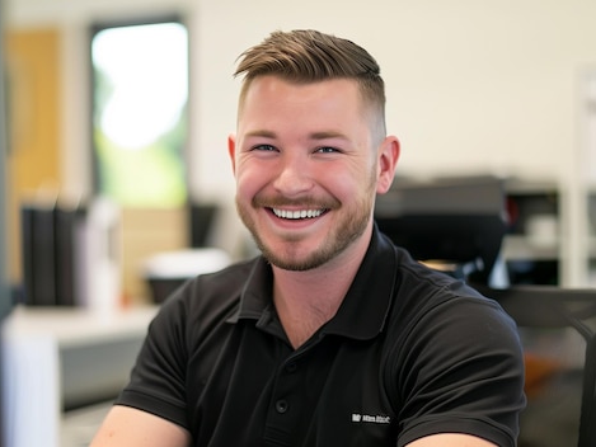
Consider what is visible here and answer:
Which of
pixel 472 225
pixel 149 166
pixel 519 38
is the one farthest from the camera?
pixel 149 166

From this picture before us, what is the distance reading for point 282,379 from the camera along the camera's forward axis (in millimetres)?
1042

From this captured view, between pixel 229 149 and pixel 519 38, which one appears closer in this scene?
pixel 229 149

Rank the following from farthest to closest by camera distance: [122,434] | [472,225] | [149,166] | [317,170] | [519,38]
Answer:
[149,166] → [519,38] → [472,225] → [122,434] → [317,170]

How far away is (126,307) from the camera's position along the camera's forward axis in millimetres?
2585

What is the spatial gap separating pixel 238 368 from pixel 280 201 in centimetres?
26

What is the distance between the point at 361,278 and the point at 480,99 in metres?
3.20

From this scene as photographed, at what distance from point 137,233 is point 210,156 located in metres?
1.61

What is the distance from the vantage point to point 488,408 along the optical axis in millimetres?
908

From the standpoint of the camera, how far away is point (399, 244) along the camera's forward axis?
4.35 feet

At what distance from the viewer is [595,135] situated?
3.31m

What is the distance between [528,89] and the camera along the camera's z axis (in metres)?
4.03

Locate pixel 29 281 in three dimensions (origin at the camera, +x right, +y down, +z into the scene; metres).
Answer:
(-0.83, 0.18, 2.57)

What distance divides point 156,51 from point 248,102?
2.38 metres

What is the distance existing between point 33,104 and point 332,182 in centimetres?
463

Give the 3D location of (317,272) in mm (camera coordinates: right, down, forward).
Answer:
(25, 64, 1086)

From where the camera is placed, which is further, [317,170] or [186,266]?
[186,266]

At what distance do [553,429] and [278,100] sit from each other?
0.58 metres

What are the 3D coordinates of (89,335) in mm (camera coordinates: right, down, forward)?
(-539, 291, 2138)

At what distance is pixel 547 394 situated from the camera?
3.70 ft

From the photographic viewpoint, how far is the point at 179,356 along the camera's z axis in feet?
3.75

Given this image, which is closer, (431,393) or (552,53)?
(431,393)

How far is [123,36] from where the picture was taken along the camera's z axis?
2.49 metres
